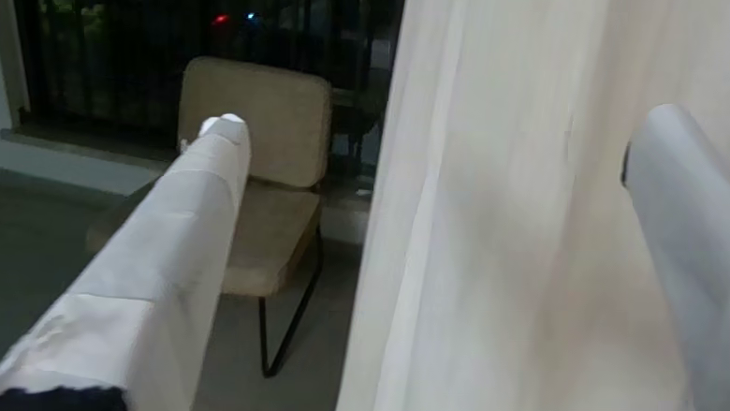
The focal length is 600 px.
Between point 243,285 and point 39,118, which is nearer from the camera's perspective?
point 243,285

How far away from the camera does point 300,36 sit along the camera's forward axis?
80.55 inches

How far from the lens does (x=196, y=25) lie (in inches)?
83.28

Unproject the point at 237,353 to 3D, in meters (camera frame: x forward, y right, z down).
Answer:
(1.877, -0.387, 0.450)

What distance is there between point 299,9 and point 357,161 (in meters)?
0.589

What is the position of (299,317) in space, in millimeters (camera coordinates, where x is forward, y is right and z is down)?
(1989, -208, 365)

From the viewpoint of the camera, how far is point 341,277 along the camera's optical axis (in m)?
2.184

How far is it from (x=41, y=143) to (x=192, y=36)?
800 mm

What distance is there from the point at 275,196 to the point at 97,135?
3.025ft

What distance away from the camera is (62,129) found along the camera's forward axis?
8.021 feet

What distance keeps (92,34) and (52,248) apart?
2.624 ft

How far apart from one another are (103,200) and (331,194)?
0.958 metres

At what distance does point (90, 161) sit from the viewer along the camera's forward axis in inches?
94.62

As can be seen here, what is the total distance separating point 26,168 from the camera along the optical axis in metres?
2.508

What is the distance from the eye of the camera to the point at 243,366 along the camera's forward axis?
1.838m

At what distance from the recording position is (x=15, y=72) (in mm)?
2336

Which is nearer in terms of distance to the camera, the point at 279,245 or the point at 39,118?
the point at 279,245

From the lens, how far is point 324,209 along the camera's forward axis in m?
2.195

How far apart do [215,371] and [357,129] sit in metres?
0.938

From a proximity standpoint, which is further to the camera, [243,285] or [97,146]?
[97,146]

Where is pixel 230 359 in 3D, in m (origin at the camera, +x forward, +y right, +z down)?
(1.856, -0.402, 0.465)
